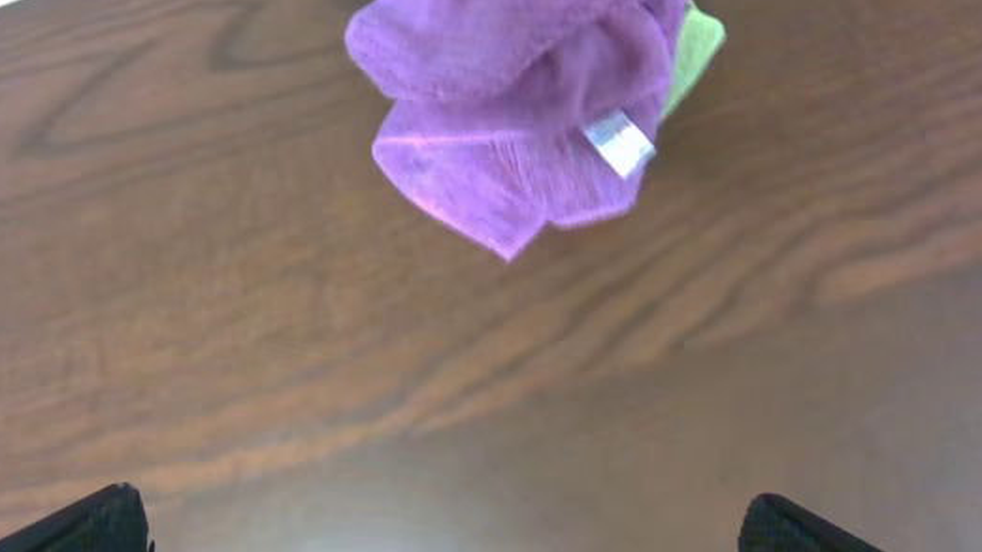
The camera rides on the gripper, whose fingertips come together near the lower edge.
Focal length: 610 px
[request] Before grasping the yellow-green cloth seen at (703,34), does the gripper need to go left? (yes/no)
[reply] no
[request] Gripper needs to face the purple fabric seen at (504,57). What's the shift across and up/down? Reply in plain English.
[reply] 3.1 cm to the right and 6.2 cm up to line up with the purple fabric.
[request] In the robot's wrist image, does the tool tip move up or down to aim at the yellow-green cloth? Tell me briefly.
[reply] Direction: up.
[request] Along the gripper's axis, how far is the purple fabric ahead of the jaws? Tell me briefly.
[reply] 25.0 cm ahead.
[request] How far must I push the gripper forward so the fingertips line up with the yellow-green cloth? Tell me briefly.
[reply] Estimated 28.4 cm.
